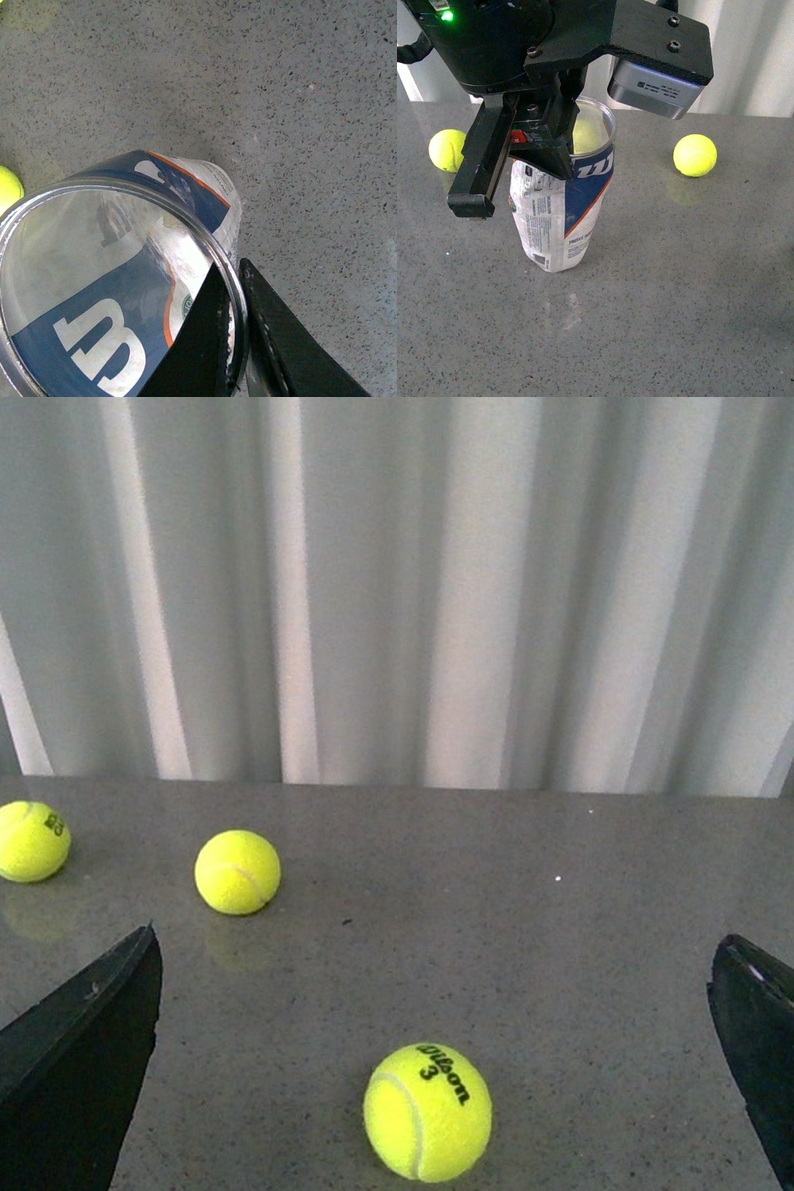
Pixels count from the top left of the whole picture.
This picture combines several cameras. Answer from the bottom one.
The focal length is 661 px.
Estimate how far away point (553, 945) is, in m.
0.509
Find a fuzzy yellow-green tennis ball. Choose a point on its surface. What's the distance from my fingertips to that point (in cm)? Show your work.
Where the fingertips would meet: pixel (422, 949), depth ≈ 10.0 cm
Fuzzy yellow-green tennis ball: pixel (428, 1111), depth ≈ 32.2 cm
Forward = object depth − fingertip depth = 32.2 − 10.0 = 22.2 cm
Right of the fingertips ≈ 2.1 cm
Down from the fingertips ≈ 12.9 cm
Straight-line distance = √(forward² + right² + down²) = √(22.2² + 2.1² + 12.9²) = 25.8 cm
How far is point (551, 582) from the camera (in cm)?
63.4
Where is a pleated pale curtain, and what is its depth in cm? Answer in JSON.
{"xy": [387, 578], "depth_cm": 63.0}
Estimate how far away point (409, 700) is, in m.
0.699
